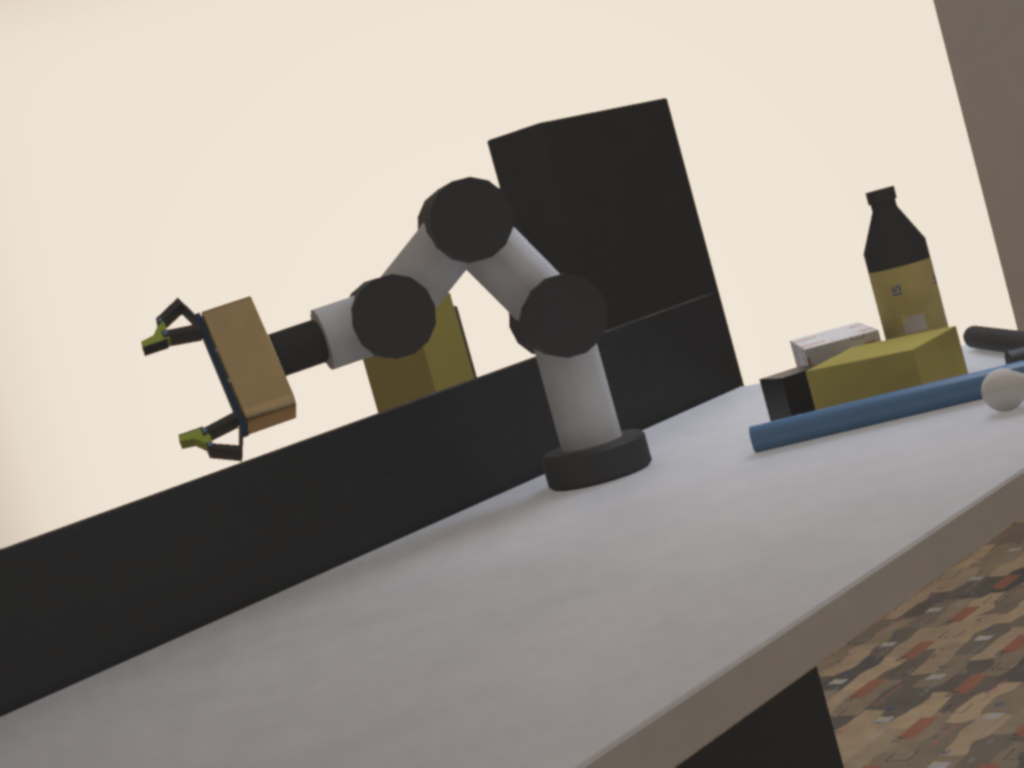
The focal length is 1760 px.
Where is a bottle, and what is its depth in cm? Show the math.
Location: (900, 270)
Edge pixels: (867, 269), (929, 253)
Apparent size = √((929 - 867)² + (269 - 253)²) = 64 px
Physical size ≈ 6.3 cm
Depth = focal length × physical size / apparent size = 1760 × 6.3 / 64 = 173.2 cm
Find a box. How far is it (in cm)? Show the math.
Location: (887, 367)
Edge pixels: (809, 384), (961, 348)
Apparent size = √((961 - 809)² + (384 - 348)²) = 156 px
Physical size ≈ 15.7 cm
Depth = focal length × physical size / apparent size = 1760 × 15.7 / 156 = 177.1 cm
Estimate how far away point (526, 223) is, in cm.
414.8
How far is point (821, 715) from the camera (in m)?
2.212
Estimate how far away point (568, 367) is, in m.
1.704
